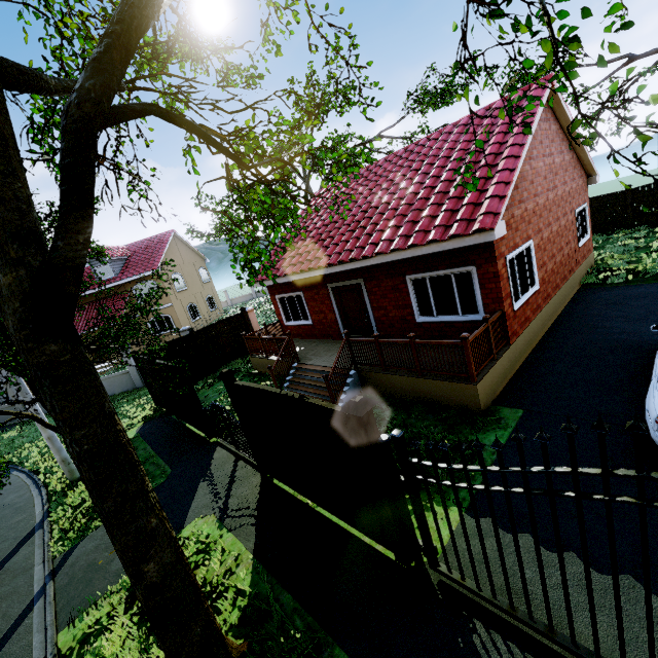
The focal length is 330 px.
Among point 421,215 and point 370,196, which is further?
point 370,196

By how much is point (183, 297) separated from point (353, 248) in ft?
79.2

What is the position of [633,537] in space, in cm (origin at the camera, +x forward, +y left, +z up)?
(406, -376, -257)

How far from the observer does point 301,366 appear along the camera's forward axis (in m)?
11.3

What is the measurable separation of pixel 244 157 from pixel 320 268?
5667 millimetres

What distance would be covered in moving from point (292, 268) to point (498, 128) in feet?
25.1

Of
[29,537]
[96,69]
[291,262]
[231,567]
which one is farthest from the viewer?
[291,262]

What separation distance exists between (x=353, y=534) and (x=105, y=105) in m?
6.27

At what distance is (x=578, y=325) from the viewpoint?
31.8 ft

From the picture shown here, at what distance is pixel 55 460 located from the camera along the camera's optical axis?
12.1 meters

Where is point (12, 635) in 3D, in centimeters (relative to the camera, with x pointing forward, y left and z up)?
(564, 542, -526)

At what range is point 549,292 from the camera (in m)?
10.2

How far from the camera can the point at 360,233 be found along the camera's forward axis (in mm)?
10531

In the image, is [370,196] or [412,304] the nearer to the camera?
[412,304]

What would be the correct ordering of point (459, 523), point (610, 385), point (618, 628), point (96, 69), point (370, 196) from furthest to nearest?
point (370, 196) → point (610, 385) → point (459, 523) → point (618, 628) → point (96, 69)

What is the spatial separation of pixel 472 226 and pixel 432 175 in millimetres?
3402

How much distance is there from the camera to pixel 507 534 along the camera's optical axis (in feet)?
15.1

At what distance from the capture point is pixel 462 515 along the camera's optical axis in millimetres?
3648

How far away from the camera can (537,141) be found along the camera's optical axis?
9453 millimetres

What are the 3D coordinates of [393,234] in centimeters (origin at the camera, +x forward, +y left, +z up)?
(916, -179, 262)

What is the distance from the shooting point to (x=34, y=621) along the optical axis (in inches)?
229

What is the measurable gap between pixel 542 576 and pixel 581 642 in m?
1.00

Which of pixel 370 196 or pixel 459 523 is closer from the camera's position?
pixel 459 523
